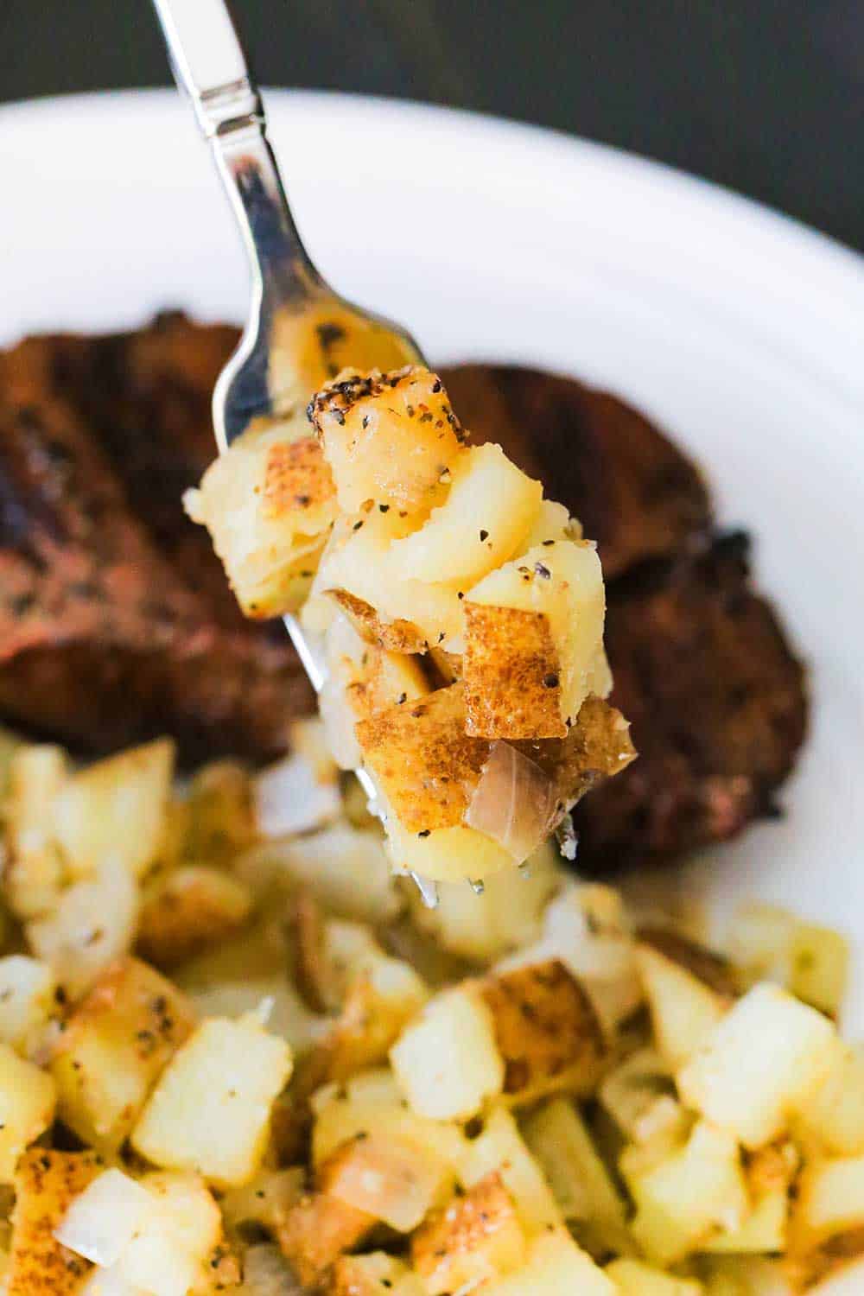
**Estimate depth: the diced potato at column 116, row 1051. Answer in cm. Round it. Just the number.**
19

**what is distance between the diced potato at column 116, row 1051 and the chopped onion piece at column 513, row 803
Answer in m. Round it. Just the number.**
0.05

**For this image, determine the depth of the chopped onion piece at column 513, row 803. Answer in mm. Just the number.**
159

